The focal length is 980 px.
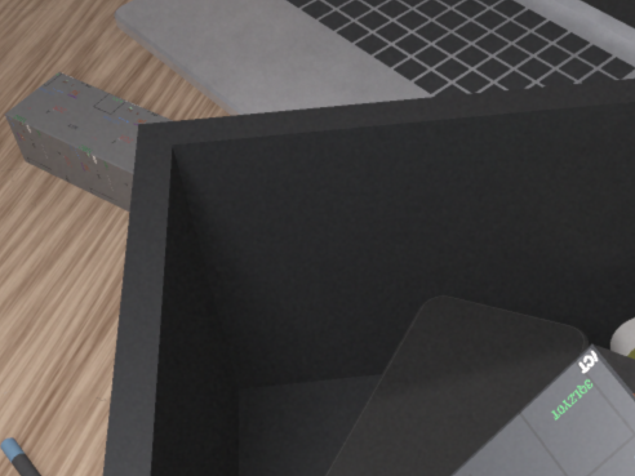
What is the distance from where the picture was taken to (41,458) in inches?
19.05

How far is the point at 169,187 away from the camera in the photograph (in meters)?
0.36

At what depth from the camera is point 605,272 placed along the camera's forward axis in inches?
17.45

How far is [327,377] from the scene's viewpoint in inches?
19.41

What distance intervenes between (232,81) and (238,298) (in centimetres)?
24.2

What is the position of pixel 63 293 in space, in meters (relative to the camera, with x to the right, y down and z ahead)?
(-0.140, 0.031, 0.553)

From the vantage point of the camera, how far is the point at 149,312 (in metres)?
0.32

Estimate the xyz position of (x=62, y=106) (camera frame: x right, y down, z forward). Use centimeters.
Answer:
(-15.2, -7.9, 59.8)

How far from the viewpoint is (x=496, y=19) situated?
0.67 m

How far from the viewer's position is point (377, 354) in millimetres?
481

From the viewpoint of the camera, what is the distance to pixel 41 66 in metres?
0.69

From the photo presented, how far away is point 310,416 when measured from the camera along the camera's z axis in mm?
482

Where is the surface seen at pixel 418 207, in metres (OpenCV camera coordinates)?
(0.042, -0.013, 0.404)
